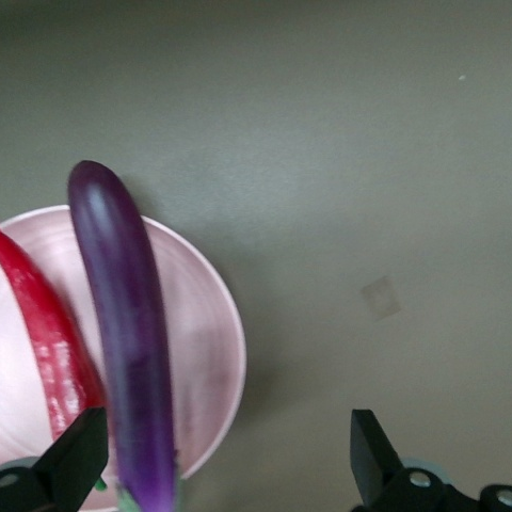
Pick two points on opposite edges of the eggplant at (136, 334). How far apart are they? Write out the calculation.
True span ≈ 3.5 cm
Edges: (102, 341), (166, 329)
Span in pixels = √((166 - 102)² + (341 - 329)²) = 65 px
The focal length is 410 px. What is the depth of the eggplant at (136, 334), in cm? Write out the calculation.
Distance from the camera = focal length × true span / span in pixels = 410 × 3.5 / 65 = 22.1 cm
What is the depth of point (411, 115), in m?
0.298
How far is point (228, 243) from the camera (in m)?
0.290
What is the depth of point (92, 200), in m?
0.214
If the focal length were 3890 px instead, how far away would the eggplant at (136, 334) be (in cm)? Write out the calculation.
Distance from the camera = focal length × true span / span in pixels = 3890 × 3.5 / 65 = 209.5 cm
